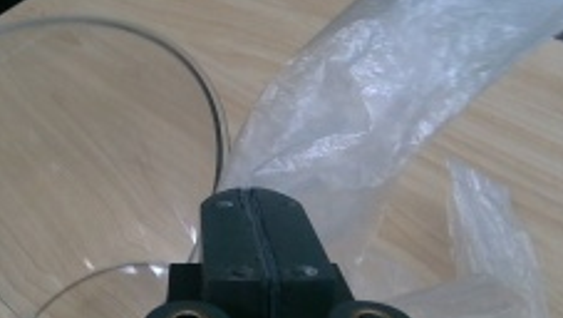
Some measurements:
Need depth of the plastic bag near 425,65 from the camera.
6.9 inches

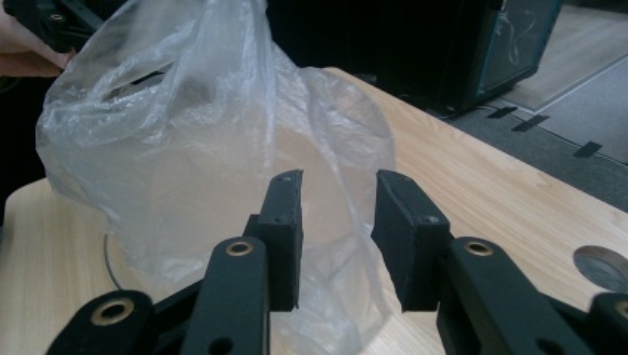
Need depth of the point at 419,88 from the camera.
58.9 inches

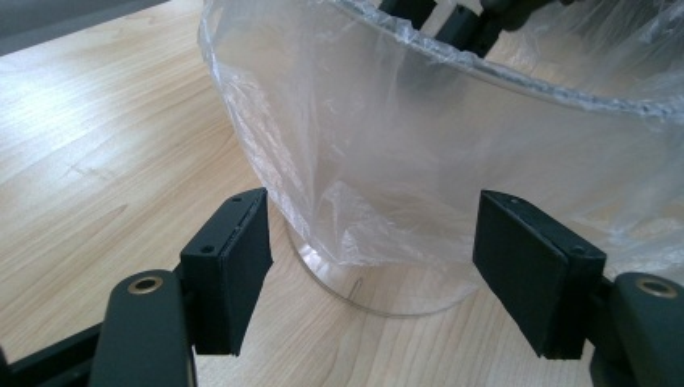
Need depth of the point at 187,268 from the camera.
2.7 inches

